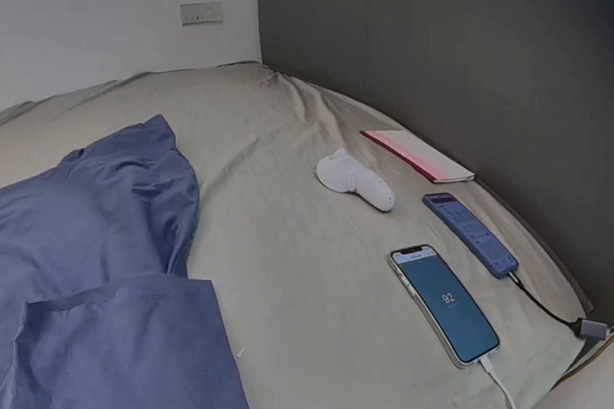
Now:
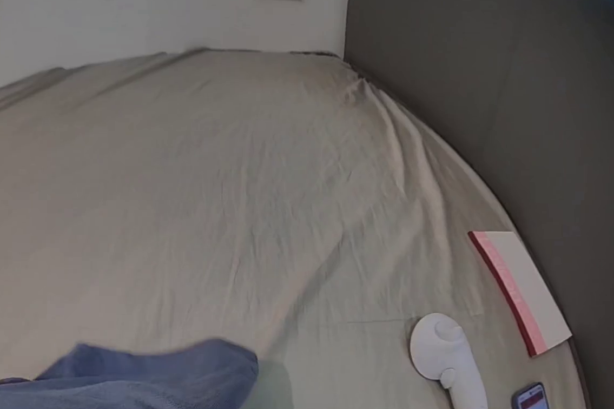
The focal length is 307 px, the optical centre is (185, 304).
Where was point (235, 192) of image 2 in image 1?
[180, 134]
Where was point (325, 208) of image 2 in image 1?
[244, 131]
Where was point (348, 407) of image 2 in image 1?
[279, 202]
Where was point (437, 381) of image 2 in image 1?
[347, 190]
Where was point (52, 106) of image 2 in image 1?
[31, 122]
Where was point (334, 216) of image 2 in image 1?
[250, 134]
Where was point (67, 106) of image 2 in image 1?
[44, 120]
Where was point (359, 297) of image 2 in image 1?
[273, 161]
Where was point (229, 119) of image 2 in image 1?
[171, 105]
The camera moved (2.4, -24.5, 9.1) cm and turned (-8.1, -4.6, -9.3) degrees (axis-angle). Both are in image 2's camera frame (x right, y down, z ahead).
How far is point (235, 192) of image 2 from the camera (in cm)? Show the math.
Match in image 1: (180, 134)
Lens distortion: too large to triangulate
Depth: about 39.0 cm
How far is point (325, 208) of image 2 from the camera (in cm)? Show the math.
Match in image 1: (244, 131)
Lens distortion: too large to triangulate
Depth: about 36.7 cm
